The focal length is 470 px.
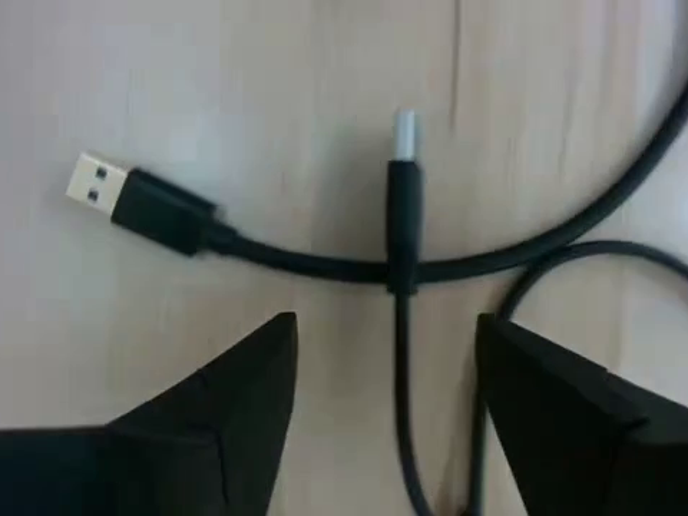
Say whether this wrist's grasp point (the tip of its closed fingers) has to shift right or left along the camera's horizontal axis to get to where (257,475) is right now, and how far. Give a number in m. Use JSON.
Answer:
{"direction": "left", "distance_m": 0.027}

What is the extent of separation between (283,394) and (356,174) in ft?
0.211

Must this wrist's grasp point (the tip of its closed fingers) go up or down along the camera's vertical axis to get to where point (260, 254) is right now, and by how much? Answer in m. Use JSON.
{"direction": "up", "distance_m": 0.019}

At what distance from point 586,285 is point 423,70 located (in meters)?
0.077

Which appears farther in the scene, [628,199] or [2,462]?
[628,199]

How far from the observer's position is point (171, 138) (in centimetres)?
12.4

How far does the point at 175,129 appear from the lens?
124mm

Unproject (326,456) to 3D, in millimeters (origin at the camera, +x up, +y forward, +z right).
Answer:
(-55, 128, -5)

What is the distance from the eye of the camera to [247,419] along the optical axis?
68 millimetres

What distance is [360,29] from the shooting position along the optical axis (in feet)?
0.416

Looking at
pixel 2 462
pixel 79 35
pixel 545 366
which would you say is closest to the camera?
pixel 2 462

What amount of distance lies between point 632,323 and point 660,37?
0.275 ft

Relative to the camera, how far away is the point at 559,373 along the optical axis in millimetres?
73

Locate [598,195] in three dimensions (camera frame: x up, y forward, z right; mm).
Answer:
(18, 132, 73)

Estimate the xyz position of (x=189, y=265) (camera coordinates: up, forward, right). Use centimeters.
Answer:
(-0.2, 12.5, -4.1)

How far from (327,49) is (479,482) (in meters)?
0.127

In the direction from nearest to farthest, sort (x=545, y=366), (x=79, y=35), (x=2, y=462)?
1. (x=2, y=462)
2. (x=545, y=366)
3. (x=79, y=35)

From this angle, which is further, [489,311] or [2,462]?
[489,311]

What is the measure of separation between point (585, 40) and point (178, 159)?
11.9cm

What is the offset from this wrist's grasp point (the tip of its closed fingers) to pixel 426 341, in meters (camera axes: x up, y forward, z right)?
(-0.005, 0.021, 0.010)

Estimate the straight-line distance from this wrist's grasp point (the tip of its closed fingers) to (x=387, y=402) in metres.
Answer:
0.030

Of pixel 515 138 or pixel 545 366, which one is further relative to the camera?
pixel 515 138

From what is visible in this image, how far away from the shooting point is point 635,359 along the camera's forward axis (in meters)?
0.134

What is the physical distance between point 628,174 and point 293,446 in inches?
4.78

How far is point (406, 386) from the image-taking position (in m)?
0.129

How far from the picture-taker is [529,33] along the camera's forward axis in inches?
5.12

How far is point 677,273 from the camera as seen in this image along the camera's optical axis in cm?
13.2
